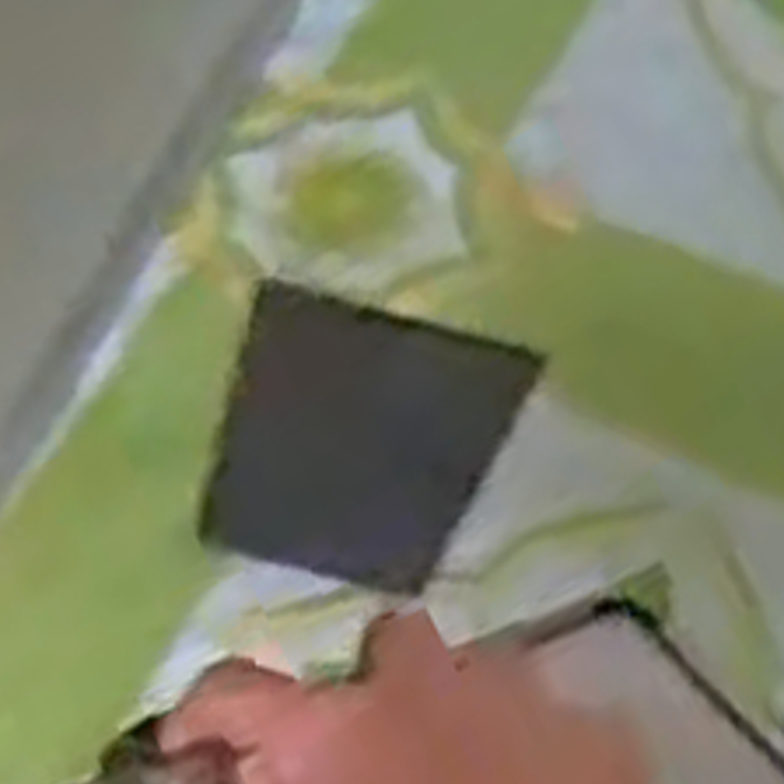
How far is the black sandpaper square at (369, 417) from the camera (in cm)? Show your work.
Edge pixels: (226, 400), (489, 472)
True span ≈ 8.7 cm
Span in the image = √((489 - 226)² + (472 - 400)²) = 273 px
Focal length ≈ 2280 px
Distance from the camera = focal length × true span / span in the image = 2280 × 8.7 / 273 = 72.7 cm
